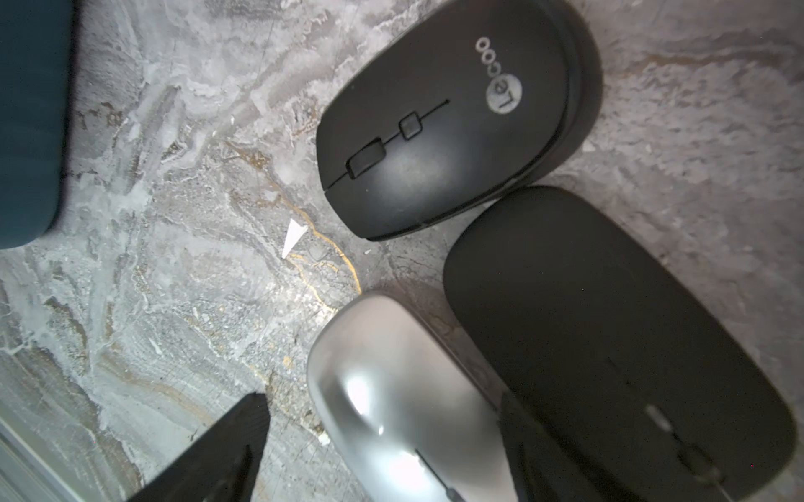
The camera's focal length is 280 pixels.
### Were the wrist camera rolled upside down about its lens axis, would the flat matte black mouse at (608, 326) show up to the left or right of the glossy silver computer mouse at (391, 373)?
left

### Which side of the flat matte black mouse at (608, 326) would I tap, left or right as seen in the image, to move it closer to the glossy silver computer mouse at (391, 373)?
right

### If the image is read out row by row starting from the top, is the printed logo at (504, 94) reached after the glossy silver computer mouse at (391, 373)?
no

